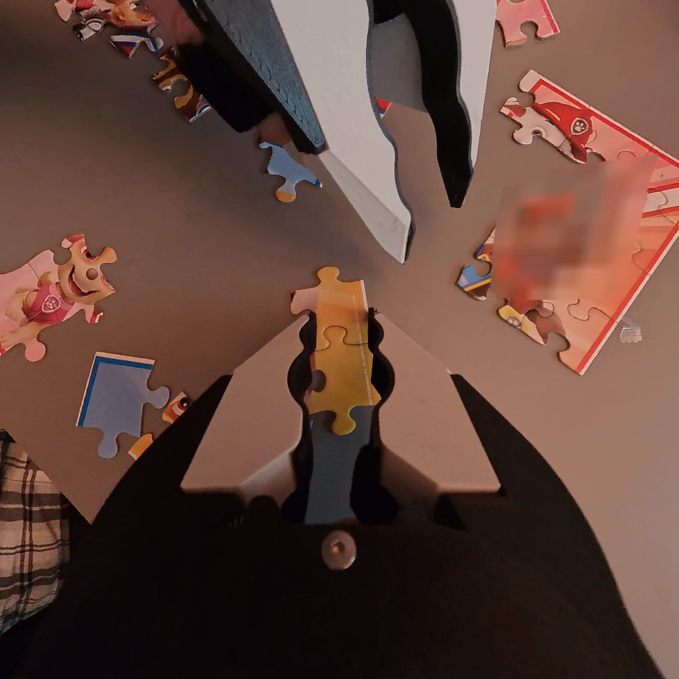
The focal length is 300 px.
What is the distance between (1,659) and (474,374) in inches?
21.49

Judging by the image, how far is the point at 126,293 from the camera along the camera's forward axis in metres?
0.16

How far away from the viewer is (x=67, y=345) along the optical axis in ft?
0.51

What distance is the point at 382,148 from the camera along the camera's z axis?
9.5 centimetres

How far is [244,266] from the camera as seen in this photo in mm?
161

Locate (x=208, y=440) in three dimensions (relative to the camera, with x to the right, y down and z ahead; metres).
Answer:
(-0.032, 0.024, 0.072)

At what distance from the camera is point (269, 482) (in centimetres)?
6.6

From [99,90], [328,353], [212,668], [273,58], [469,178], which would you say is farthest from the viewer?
[99,90]

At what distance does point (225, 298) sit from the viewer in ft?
0.52

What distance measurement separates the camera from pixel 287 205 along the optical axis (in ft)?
0.54

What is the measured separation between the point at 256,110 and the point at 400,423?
0.335 ft

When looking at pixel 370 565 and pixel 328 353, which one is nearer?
pixel 370 565

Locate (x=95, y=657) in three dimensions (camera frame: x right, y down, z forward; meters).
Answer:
(-0.032, 0.041, 0.038)

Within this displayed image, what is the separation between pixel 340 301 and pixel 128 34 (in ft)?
0.69

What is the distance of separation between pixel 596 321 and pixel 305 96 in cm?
16.8

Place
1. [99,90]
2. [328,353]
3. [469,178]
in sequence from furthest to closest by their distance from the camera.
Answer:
[99,90] → [328,353] → [469,178]

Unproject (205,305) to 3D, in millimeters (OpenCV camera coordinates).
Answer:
(-72, -18, 158)

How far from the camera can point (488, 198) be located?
0.537ft

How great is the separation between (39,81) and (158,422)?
0.21 metres

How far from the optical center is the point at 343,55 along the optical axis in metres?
0.08

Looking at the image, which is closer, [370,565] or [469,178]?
[370,565]
